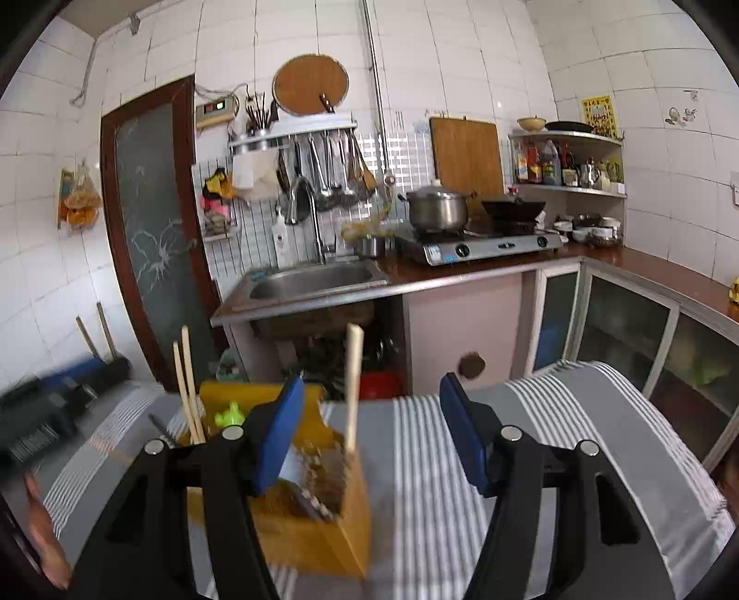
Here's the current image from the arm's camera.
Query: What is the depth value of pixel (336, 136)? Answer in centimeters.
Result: 114 cm
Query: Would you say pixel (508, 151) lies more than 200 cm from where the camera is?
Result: no
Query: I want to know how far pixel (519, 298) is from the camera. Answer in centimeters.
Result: 110 cm
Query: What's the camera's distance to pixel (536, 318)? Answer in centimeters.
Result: 107 cm
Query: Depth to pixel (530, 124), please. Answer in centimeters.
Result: 118 cm
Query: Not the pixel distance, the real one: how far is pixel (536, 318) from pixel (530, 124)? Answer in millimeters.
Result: 1097 mm
